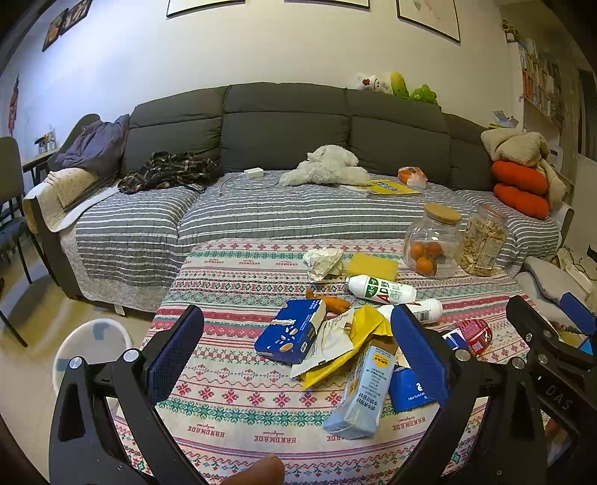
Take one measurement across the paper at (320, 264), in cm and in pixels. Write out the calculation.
True size ~ 6.3 cm
Opposite edges: (307, 266), (342, 263)
Size in the image = sqrt((342 - 307)**2 + (266 - 263)**2) = 35 px
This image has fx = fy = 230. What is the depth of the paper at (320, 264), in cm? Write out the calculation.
Distance from the camera = focal length * true size / size in the image = 230 * 6.3 / 35 = 41.4 cm
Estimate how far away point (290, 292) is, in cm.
36.9
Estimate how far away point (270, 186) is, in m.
0.708
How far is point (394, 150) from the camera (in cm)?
94.2
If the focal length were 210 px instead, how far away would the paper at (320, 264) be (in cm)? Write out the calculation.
Distance from the camera = focal length * true size / size in the image = 210 * 6.3 / 35 = 37.8 cm
